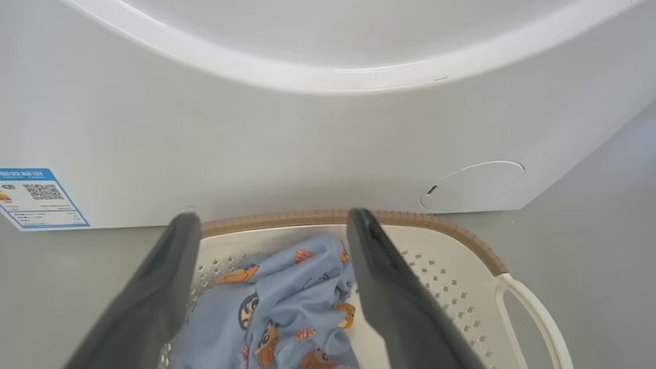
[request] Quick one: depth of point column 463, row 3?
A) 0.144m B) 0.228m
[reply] B) 0.228m
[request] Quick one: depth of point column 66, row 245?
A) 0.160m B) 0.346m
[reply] B) 0.346m
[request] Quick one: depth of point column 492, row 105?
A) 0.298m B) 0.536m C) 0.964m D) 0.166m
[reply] A) 0.298m
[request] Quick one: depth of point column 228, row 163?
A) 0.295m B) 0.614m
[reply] A) 0.295m
